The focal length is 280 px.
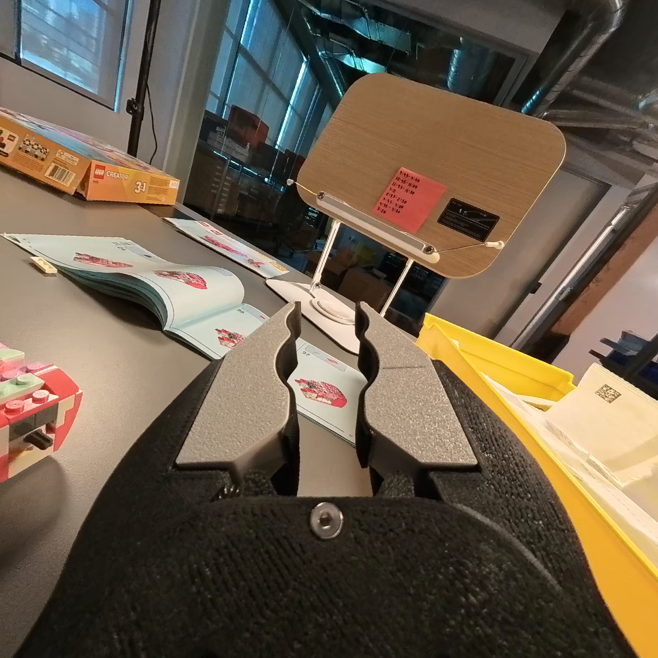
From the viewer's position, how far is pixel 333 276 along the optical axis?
3.103 m

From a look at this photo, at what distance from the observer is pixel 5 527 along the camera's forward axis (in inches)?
4.15

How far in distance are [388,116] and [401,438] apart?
0.517 metres

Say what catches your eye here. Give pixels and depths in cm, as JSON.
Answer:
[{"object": "wooden book stand", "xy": [427, 171], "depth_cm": 40.5}, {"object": "orange box", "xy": [89, 167], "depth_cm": 40.7}, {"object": "dark table", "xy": [89, 349], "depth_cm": 19.3}, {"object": "open instruction booklet", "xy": [185, 295], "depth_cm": 26.0}]

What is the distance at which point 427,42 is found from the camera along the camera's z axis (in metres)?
2.870

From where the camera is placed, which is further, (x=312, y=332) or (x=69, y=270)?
(x=312, y=332)

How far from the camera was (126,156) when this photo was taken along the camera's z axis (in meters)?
0.572

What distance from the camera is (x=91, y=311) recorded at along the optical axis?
0.750ft

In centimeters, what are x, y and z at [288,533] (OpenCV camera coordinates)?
(-0.7, 3.6, 4.9)

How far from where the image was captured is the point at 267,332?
108mm

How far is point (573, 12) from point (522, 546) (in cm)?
353.5

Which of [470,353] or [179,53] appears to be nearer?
[470,353]

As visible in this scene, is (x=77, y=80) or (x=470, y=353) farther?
(x=77, y=80)

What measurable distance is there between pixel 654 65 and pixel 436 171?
3.542 metres

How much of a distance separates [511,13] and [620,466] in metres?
3.164

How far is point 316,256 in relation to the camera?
320.6 cm

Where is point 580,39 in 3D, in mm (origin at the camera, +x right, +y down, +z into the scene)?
(1780, -2049, 1953)

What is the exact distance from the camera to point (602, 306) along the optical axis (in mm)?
3401
